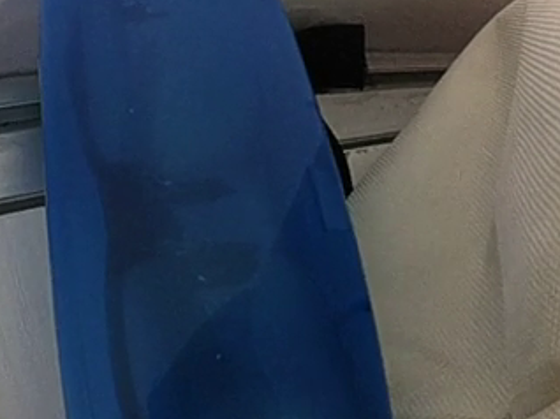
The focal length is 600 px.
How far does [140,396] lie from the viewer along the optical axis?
7.5cm

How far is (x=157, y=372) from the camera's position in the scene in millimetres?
76

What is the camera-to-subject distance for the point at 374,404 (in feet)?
0.270

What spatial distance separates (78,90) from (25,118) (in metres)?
0.071

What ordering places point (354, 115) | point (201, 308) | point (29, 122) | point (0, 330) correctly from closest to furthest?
1. point (201, 308)
2. point (0, 330)
3. point (29, 122)
4. point (354, 115)

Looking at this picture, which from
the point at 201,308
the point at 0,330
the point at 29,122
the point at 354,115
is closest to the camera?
the point at 201,308

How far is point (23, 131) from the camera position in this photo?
5.78 inches

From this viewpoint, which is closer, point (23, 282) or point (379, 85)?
point (23, 282)

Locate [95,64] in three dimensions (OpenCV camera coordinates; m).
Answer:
(-0.030, -0.024, 0.093)

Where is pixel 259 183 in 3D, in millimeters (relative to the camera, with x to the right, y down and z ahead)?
(-3, -4, 90)

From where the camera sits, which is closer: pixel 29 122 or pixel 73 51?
pixel 73 51

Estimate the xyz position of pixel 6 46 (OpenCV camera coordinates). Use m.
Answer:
(-0.074, -0.045, 0.147)

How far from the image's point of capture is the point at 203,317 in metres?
0.080

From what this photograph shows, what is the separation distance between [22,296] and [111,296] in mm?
52

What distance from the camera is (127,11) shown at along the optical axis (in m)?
0.098

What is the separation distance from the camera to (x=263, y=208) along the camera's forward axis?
0.089m

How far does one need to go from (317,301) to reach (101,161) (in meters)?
0.038

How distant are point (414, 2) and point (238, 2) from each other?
5.42 inches

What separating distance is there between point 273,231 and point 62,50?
47 millimetres

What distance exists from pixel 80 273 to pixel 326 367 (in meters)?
0.037

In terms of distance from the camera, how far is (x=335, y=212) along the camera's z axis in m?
0.093

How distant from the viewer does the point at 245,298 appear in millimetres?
82
